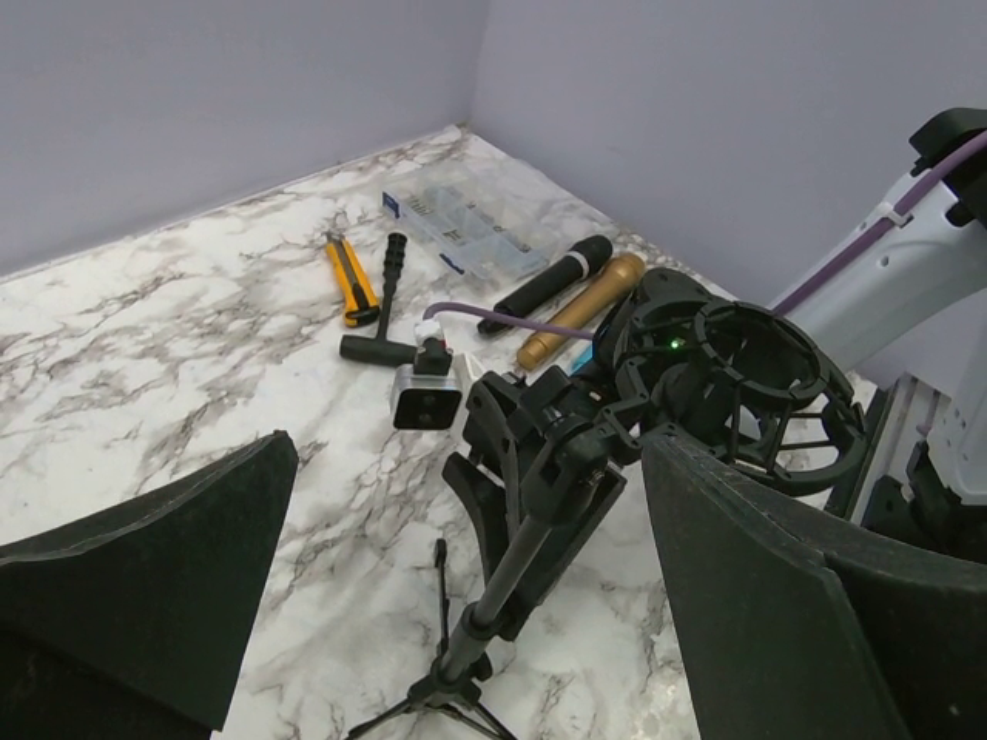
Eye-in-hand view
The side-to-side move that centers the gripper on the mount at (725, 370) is 0.086 meters right.
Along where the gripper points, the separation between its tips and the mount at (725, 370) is 0.056 meters.
